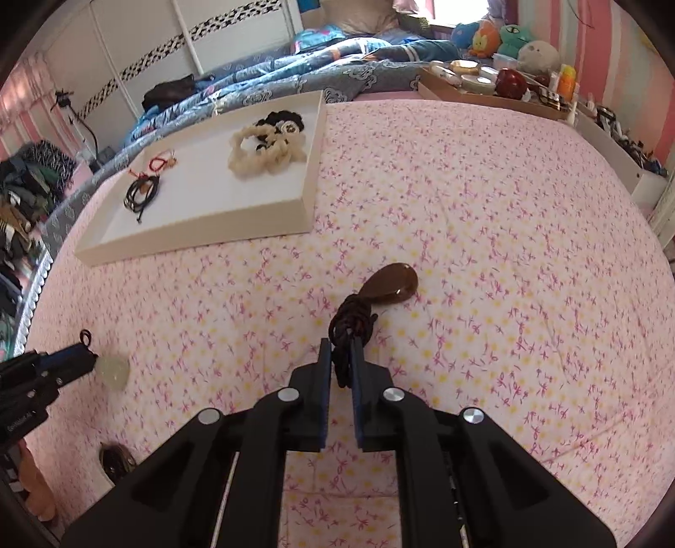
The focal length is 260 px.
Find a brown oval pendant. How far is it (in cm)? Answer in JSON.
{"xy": [392, 283], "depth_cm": 15.0}
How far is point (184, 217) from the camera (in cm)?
23.1
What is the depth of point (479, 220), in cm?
17.6
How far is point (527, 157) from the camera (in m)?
0.214
